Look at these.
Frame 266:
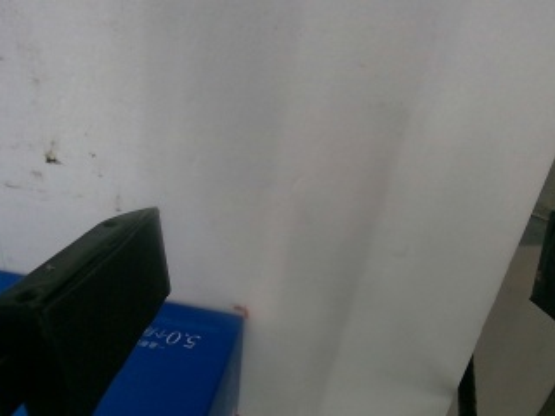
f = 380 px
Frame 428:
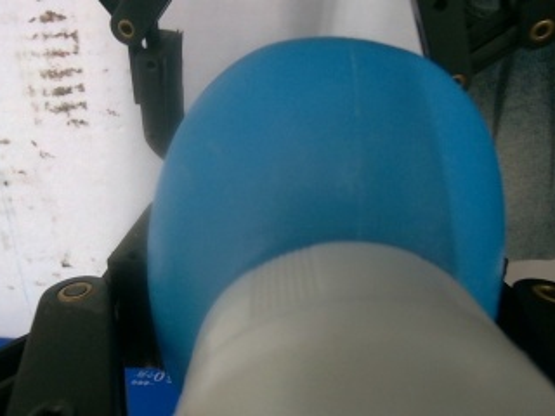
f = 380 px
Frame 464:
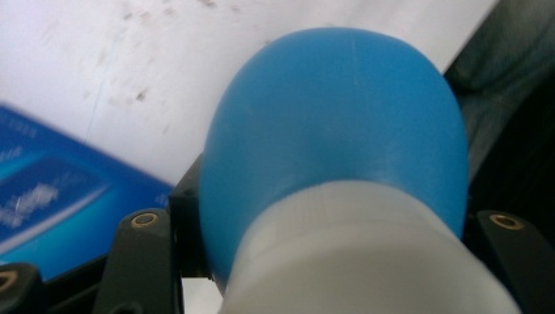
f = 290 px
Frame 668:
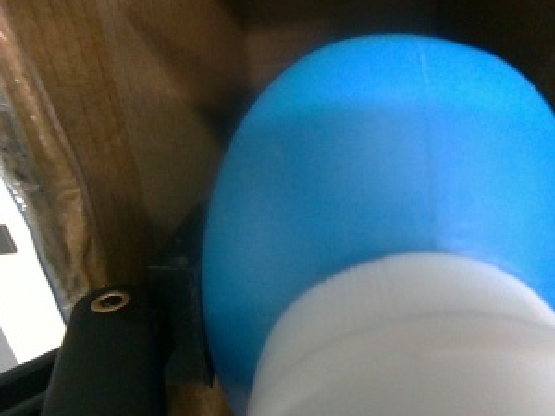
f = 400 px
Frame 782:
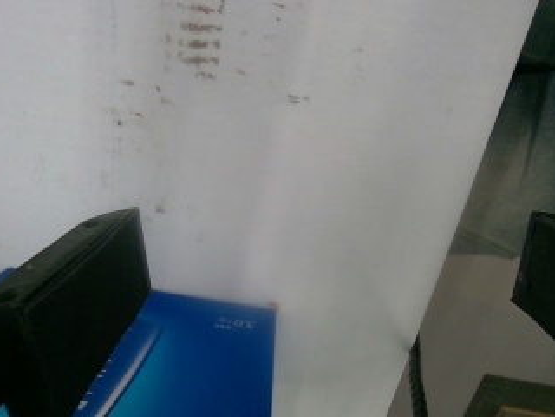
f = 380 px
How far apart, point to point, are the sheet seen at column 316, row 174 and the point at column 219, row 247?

Roughly 10.7 centimetres

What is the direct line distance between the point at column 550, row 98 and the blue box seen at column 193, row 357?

Roughly 45.8 centimetres

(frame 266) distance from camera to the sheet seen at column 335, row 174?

Roughly 19.3 centimetres

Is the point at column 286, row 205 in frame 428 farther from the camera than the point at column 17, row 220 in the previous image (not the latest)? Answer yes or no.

No

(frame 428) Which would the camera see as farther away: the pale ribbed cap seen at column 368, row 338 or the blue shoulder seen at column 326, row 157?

The blue shoulder

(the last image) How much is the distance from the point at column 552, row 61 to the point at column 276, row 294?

Roughly 39.6 centimetres

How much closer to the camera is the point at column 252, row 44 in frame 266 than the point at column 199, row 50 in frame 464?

10.3 centimetres

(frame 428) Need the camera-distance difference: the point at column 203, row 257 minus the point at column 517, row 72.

Roughly -28.4 centimetres

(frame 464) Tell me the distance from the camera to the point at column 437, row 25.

Roughly 26.5 centimetres

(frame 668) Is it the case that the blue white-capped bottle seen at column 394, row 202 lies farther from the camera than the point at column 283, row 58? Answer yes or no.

No

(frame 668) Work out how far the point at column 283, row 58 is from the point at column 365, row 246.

Roughly 15.8 centimetres

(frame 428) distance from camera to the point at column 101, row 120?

Roughly 25.2 centimetres

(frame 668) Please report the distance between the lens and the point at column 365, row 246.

Roughly 6.7 centimetres

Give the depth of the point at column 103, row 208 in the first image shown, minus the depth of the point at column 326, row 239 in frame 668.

15.4 centimetres

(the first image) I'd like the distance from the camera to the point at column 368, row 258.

Roughly 20.8 centimetres

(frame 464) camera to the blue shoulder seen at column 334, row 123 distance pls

Roughly 7.8 centimetres

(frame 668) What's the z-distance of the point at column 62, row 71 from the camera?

Roughly 5.6 centimetres

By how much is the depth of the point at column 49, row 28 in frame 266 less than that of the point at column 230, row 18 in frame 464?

7.8 centimetres

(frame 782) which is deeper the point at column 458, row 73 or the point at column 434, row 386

The point at column 434, row 386

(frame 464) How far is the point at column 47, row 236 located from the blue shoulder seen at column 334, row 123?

Roughly 23.7 centimetres

